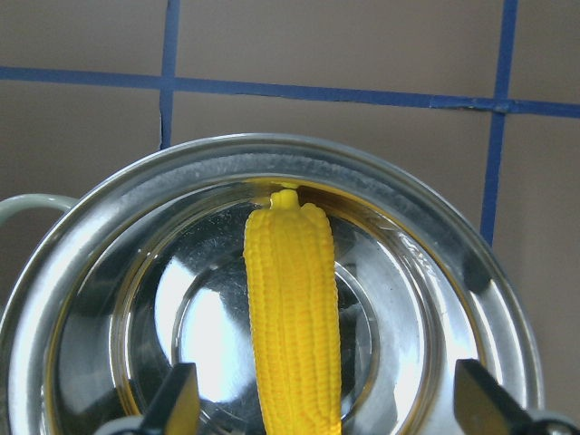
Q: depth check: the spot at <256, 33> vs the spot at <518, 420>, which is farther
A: The spot at <256, 33>
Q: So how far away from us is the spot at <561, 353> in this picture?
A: 12.1in
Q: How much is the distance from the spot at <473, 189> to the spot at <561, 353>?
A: 5.4in
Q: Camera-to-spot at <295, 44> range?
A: 11.9in
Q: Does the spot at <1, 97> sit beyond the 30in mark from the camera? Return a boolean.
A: False
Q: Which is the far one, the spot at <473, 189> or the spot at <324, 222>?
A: The spot at <473, 189>
